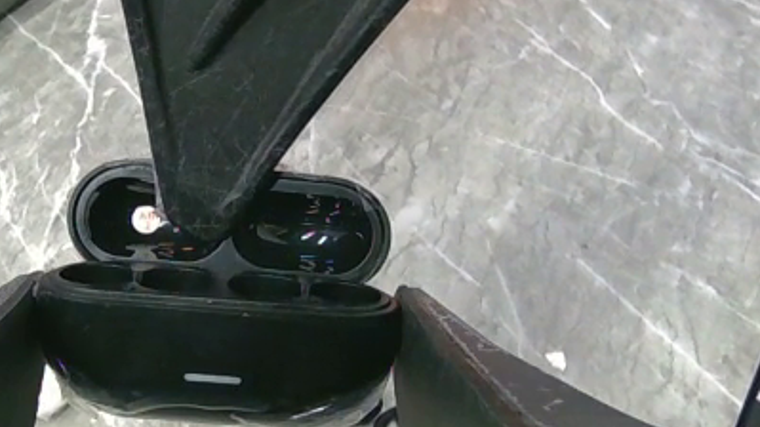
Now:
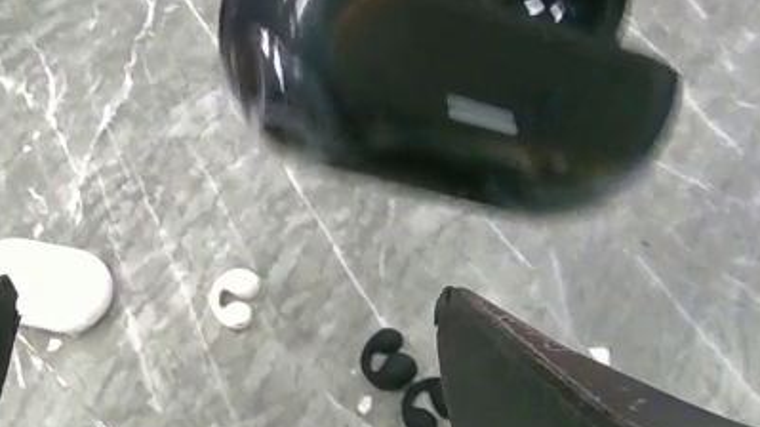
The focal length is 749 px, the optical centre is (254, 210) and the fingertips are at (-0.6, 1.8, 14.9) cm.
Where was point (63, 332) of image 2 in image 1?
[38, 416]
